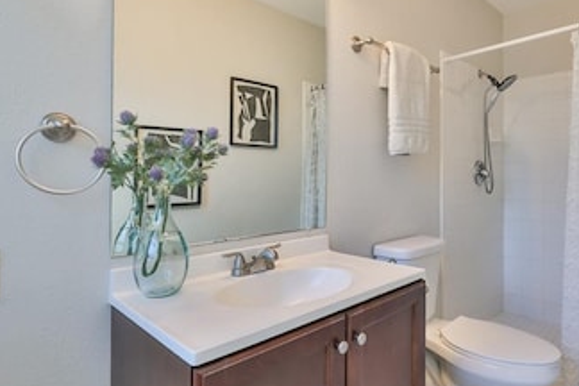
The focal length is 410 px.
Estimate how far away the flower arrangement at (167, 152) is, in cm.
106.0
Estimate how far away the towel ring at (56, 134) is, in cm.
99.4
